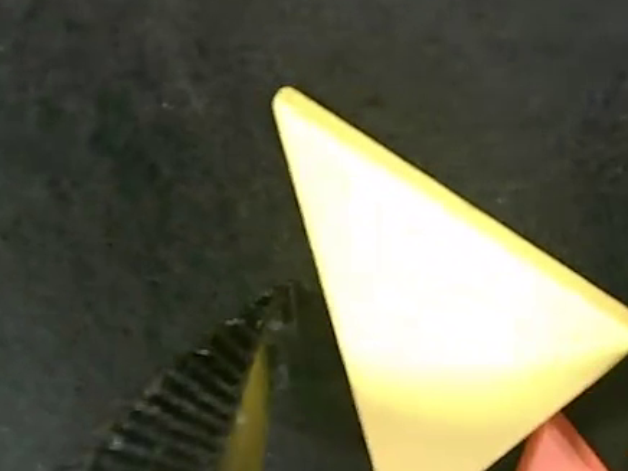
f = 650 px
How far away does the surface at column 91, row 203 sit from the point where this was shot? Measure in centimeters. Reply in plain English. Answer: From where the picture was taken, the surface at column 91, row 203 is about 11.5 centimetres away.
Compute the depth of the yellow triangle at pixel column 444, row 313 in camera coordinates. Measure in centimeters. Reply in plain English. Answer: In this image, the depth of the yellow triangle at pixel column 444, row 313 is roughly 10.8 centimetres.
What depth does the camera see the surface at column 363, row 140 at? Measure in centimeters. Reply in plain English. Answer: The camera is separated from the surface at column 363, row 140 by 10.0 centimetres.
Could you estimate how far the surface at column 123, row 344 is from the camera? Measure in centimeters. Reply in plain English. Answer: The range from the camera to the surface at column 123, row 344 is 13.1 centimetres.
